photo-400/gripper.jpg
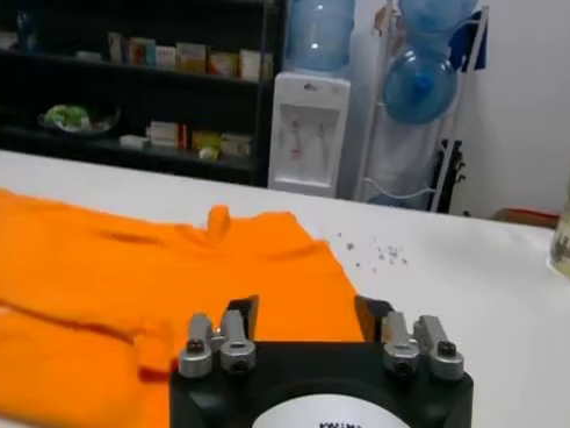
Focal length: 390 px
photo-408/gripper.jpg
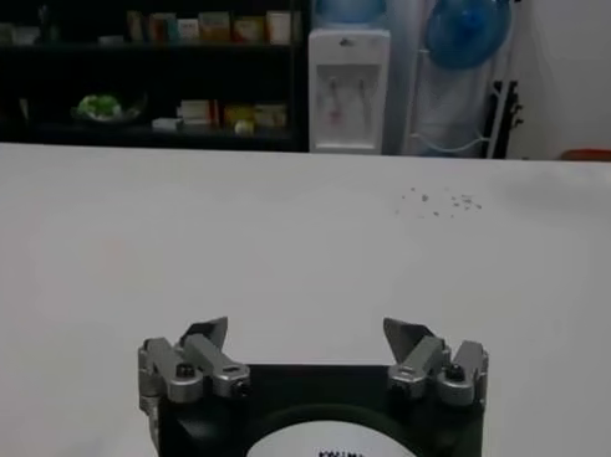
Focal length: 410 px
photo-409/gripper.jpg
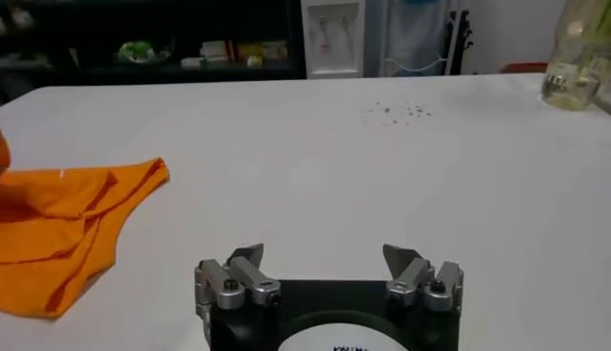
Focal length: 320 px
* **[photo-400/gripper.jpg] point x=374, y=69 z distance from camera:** 172 cm
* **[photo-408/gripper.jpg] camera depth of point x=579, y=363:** 33 cm
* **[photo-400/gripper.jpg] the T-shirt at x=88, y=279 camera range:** 39 cm
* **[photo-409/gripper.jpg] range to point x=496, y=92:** 58 cm
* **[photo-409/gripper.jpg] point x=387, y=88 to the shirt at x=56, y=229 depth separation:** 25 cm
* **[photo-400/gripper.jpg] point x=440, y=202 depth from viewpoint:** 178 cm
